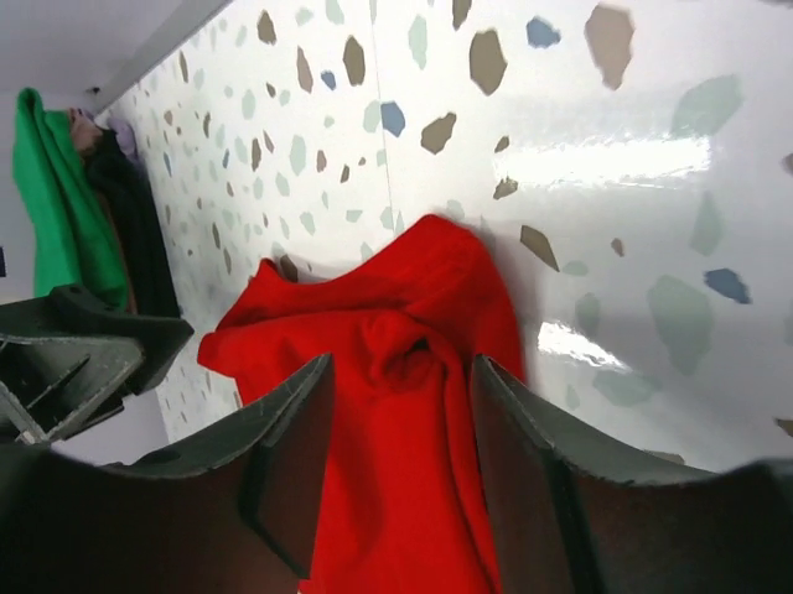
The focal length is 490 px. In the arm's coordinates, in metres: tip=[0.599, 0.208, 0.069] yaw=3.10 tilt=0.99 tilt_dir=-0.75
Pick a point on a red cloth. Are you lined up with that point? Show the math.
Red cloth: at (403, 322)
Going straight down, the gripper lands at: (470, 339)
Error right in the picture: about -0.023 m
Error up in the picture: about 0.003 m
Picture right, in the arm's axes = (cos(yaw), sin(yaw)) = (cos(3.10), sin(3.10)) = (-0.999, 0.042)
Picture up, in the arm's axes = (-sin(yaw), cos(yaw)) = (-0.042, -0.999)
Move = error right * picture right + error up * picture up = -0.023 * (-0.999, 0.042) + 0.003 * (-0.042, -0.999) = (0.023, -0.004) m
Target = tip + move = (0.599, 0.208) + (0.023, -0.004) = (0.622, 0.204) m
Distance to move = sqrt(0.023^2 + (-0.004)^2) = 0.023 m
Lined up (within 0.02 m)? 0.023 >= 0.02, so no
